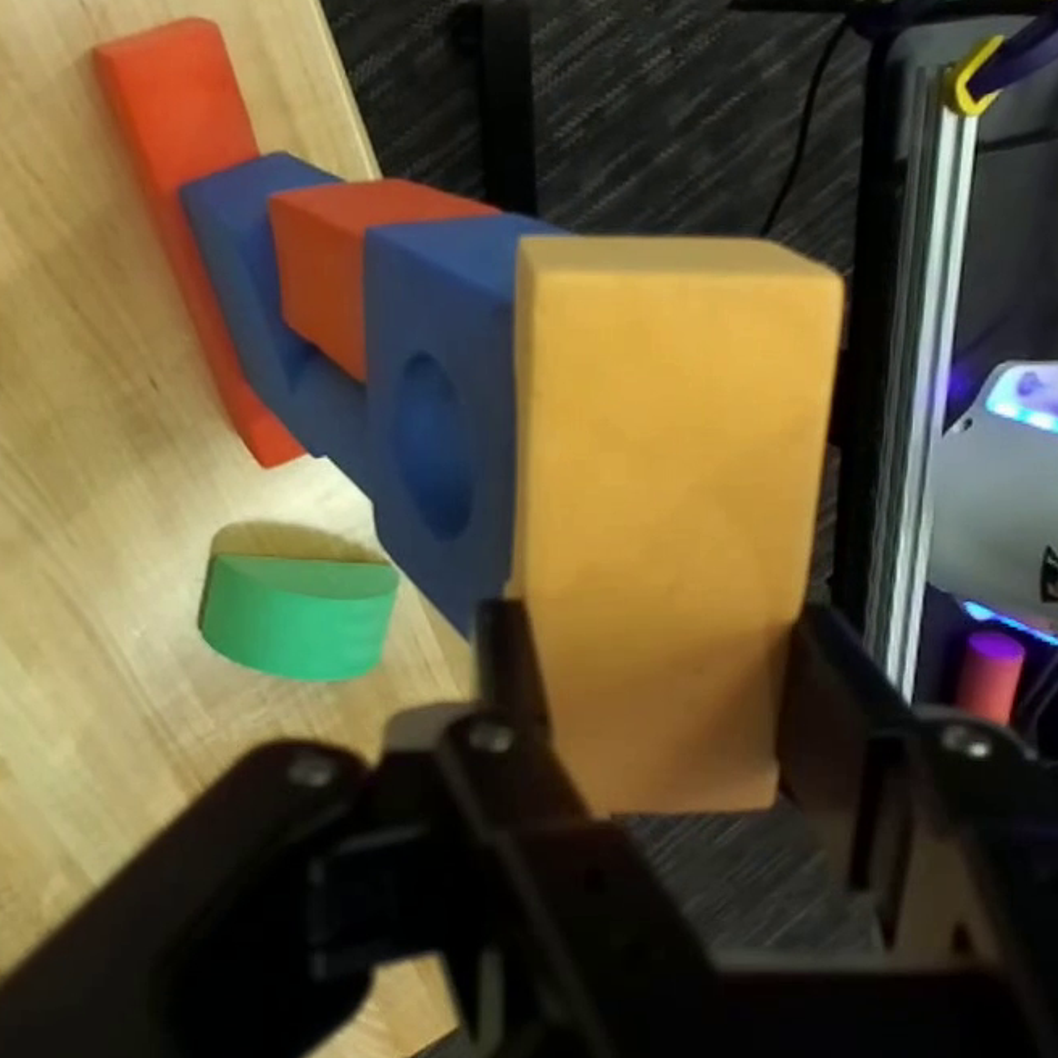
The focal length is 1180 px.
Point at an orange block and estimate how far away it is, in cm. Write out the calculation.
Location: (324, 213)
Opposite edges: (289, 325), (403, 181)
Span in pixels = sqrt((403 - 289)^2 + (325 - 181)^2) = 184 px
Physical span ≈ 4.9 cm
Depth = focal length * physical span / span in pixels = 1180 * 4.9 / 184 = 31.4 cm
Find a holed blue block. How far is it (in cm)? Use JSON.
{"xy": [439, 262], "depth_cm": 22.3}
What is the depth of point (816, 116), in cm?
165.9
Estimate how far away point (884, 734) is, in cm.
13.2
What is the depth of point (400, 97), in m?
1.431
